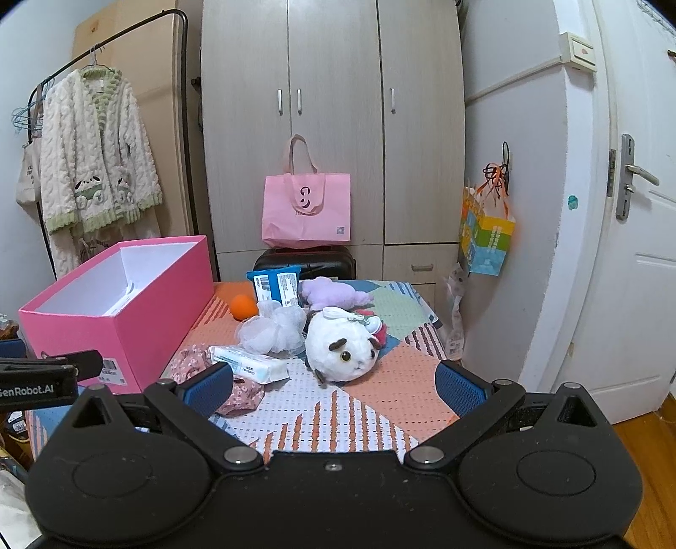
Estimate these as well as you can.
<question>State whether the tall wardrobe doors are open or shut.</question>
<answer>Shut</answer>
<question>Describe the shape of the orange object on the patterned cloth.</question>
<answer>Round, like a ball</answer>
<question>please estimate depth for the spot at pixel x=483, y=247
[centimeters] Round it. Number only.</question>
<answer>87</answer>
<question>Checking: how far is the spot at pixel x=465, y=325 from my camera right now? [centimeters] Round it. Number only.</question>
<answer>130</answer>
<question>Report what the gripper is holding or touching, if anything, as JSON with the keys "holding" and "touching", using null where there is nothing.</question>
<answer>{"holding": null, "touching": null}</answer>
